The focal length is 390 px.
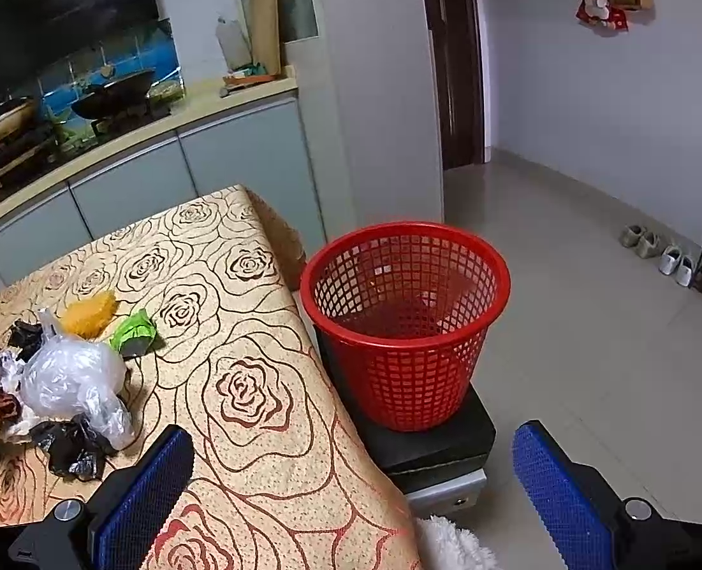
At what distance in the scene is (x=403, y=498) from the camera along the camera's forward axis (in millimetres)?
217

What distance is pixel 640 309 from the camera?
116.1 cm

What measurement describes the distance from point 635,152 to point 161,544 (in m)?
2.089

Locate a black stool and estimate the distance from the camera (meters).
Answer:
[431,443], 0.426 meters

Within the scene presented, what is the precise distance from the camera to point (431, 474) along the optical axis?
446mm

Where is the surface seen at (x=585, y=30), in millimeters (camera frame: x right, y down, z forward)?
(1104, -1257, 1335)

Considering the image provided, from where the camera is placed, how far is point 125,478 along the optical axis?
75mm

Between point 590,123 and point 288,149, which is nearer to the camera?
point 288,149

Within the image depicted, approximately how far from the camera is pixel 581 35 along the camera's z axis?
1369 millimetres

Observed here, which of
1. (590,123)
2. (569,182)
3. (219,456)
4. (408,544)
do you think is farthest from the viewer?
(569,182)

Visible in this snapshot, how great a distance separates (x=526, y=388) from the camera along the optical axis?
3.321ft

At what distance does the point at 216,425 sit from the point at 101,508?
211 millimetres

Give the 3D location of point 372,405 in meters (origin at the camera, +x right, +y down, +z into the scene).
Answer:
(0.024, 0.131, 0.414)

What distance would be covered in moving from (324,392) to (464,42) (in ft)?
7.557

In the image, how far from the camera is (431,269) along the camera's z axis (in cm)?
47.7

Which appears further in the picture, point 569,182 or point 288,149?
point 569,182

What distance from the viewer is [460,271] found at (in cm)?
44.8

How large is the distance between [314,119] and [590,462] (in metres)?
1.221
